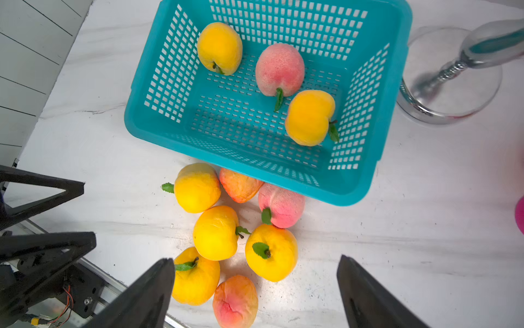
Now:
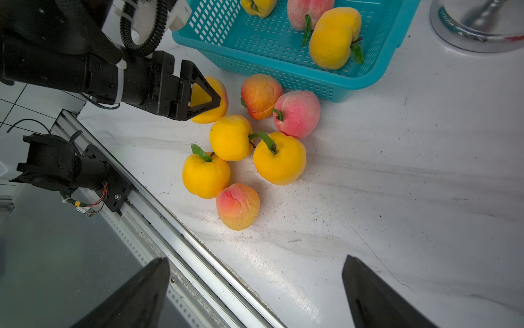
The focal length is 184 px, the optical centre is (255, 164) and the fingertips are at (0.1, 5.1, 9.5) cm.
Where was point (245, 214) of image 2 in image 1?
[247, 321]
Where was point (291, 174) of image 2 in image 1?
[287, 274]
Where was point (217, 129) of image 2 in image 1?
[202, 237]
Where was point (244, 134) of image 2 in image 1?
[232, 237]
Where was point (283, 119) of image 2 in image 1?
[273, 217]
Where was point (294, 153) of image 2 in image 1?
[288, 256]
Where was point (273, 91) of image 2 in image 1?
[255, 182]
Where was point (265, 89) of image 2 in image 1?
[247, 181]
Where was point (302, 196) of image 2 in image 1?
[296, 274]
